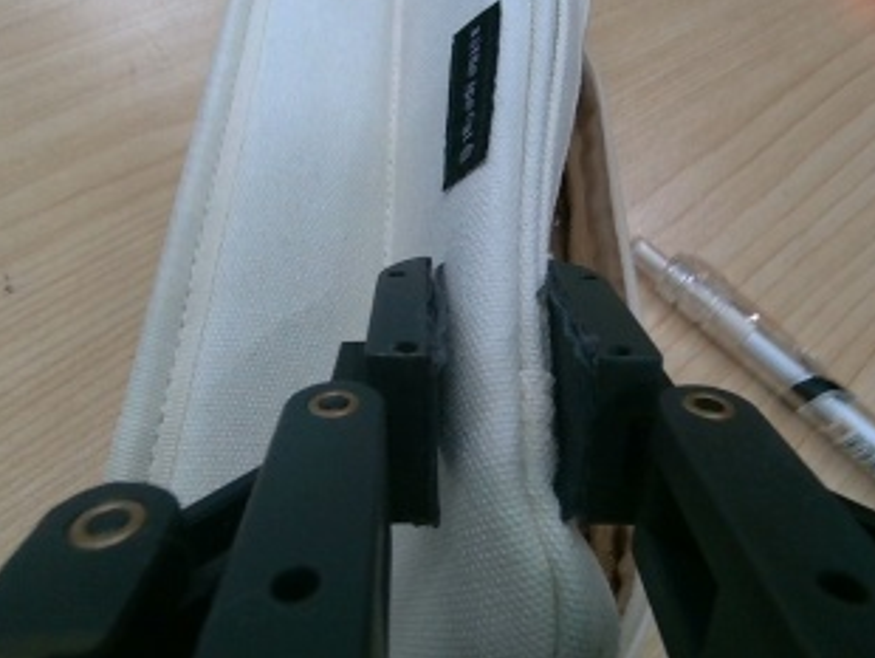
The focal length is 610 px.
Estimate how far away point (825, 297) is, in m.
0.172
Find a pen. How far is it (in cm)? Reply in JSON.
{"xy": [692, 286], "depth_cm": 16.9}
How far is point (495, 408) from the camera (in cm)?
9.5
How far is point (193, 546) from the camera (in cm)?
6.4
